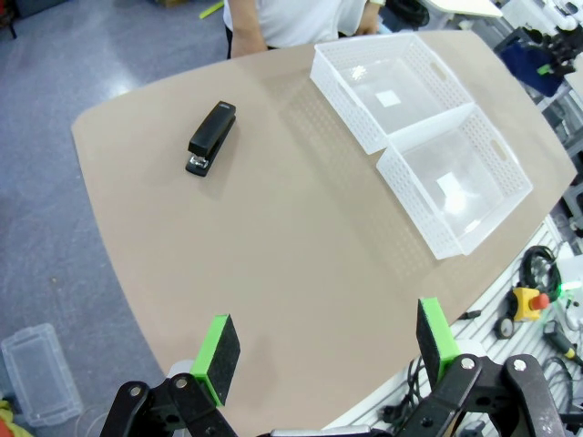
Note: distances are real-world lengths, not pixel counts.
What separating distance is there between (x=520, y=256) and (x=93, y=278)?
151.2cm

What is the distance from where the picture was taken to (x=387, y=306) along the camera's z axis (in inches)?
18.43

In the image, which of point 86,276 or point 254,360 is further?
point 86,276

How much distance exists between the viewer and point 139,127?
0.471 meters

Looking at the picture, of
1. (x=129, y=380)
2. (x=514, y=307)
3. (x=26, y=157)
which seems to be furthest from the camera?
(x=26, y=157)

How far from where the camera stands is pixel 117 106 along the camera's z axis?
47.4 centimetres

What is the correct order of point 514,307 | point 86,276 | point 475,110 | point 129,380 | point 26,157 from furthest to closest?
point 26,157 → point 86,276 → point 129,380 → point 514,307 → point 475,110

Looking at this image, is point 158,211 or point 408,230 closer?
point 158,211

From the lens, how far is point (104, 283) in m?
1.185

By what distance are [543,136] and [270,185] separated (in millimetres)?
866

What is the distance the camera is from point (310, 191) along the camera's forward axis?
0.502 metres

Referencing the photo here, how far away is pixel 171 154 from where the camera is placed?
1.536 ft

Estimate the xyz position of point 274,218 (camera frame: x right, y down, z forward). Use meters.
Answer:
(-0.025, -0.008, 0.473)

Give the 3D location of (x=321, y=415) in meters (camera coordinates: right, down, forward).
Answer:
(0.039, 0.257, 0.390)

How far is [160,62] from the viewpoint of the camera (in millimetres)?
1631

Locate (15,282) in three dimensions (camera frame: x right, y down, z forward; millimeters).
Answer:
(-1206, 258, 1063)

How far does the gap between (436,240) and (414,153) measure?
183 mm

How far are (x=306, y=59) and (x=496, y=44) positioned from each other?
343.8cm

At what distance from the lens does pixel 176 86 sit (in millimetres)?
512

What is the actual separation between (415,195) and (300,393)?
33.5 cm

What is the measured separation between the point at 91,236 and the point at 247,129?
1.086 metres

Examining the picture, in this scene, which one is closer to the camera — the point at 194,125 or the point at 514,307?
the point at 194,125

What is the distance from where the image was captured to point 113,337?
1.120 meters
